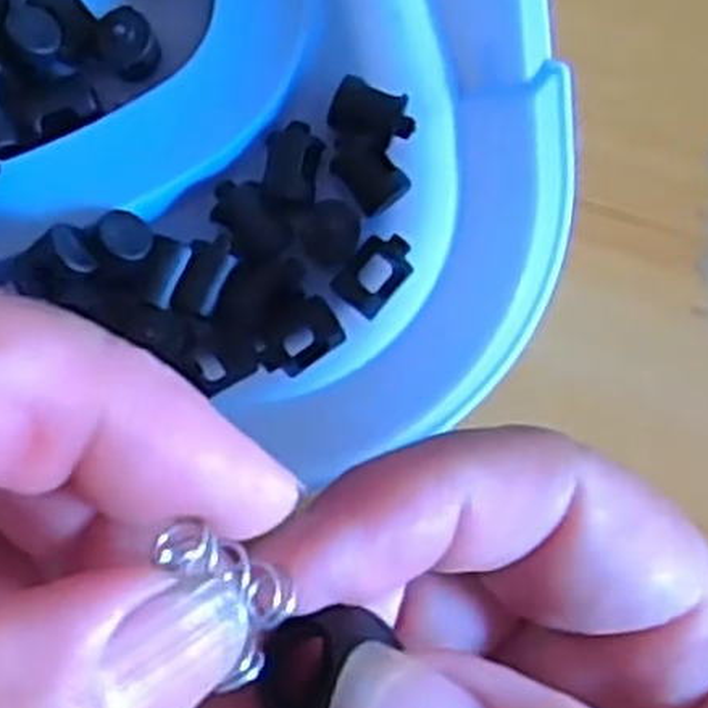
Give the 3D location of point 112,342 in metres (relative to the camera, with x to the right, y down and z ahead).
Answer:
(-0.023, -0.001, 0.102)

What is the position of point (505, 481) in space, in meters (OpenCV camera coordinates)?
(0.018, 0.015, 0.129)

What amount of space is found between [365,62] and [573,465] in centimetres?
9.5

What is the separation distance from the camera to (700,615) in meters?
0.138

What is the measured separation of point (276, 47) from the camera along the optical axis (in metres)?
0.189

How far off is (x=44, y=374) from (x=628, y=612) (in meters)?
0.080

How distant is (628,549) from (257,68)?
105 mm

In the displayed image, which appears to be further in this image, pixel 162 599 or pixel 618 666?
pixel 618 666

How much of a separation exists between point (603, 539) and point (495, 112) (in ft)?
0.252

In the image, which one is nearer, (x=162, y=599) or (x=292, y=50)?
(x=162, y=599)

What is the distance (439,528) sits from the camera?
0.408ft

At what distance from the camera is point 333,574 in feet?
0.389

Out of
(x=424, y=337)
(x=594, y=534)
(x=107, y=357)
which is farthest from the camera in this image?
(x=424, y=337)

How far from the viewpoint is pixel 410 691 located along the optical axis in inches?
4.60

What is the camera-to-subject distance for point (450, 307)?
0.179m

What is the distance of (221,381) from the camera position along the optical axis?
184 mm

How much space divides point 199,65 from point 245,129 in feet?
0.045

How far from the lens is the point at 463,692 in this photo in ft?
0.390

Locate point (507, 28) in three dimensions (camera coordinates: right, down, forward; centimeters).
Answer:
(2.5, -5.3, 17.8)

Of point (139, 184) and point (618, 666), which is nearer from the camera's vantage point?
point (618, 666)

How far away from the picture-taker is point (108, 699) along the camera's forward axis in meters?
0.098

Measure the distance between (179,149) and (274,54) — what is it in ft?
0.078

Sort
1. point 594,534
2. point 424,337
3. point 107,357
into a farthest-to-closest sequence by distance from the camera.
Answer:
point 424,337 → point 594,534 → point 107,357
